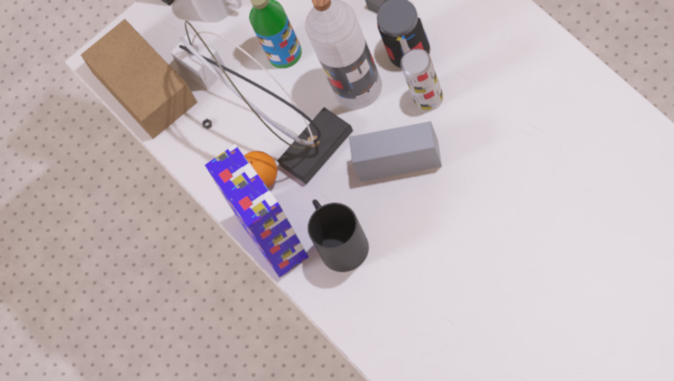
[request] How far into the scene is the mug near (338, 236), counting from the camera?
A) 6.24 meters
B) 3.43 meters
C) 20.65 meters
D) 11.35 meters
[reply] B
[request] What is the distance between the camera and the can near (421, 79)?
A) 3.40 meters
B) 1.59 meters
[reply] A
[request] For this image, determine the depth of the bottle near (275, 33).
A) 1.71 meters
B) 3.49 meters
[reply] B
